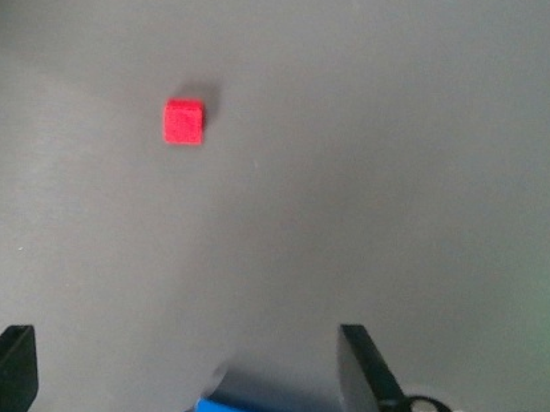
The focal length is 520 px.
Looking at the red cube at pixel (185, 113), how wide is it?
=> About 0.039 m.
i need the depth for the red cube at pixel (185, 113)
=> About 0.508 m.
